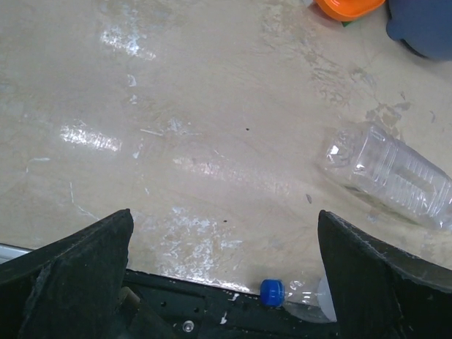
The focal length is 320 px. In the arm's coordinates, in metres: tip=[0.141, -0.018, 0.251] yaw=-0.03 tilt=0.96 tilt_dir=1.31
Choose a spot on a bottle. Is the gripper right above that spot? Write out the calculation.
Bottle: at (373, 165)
Going straight down, the gripper lands at: (171, 201)
Error right in the image: about 0.235 m
Error up in the image: about 0.045 m
Image right, in the arm's axes = (cos(yaw), sin(yaw)) = (cos(-0.03), sin(-0.03)) = (1.000, -0.030)
Image up, in the arm's axes = (-sin(yaw), cos(yaw)) = (0.030, 1.000)
Move = error right * image right + error up * image up = 0.235 * (1.000, -0.030) + 0.045 * (0.030, 1.000) = (0.236, 0.038) m
New position = tip + move = (0.141, -0.018) + (0.236, 0.038) = (0.377, 0.020) m
Distance to move = sqrt(0.236^2 + 0.038^2) = 0.239 m
Lined up (within 0.02 m)? 0.239 >= 0.02, so no
